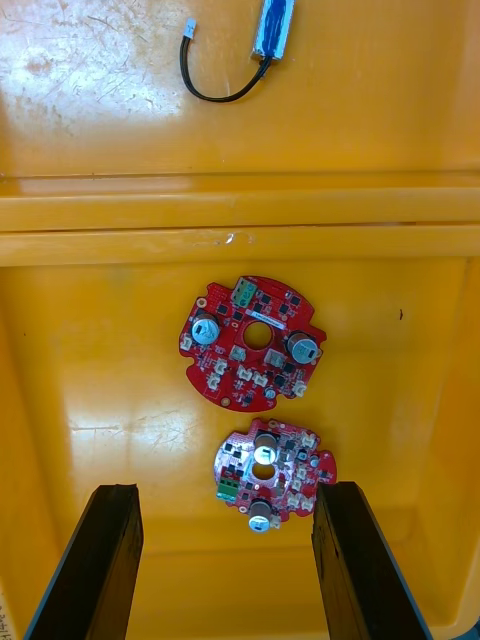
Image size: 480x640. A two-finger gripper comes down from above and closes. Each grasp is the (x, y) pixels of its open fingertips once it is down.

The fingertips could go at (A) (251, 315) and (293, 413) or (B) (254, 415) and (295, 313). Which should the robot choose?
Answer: B

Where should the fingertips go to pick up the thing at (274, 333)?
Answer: [[254, 415], [313, 321]]

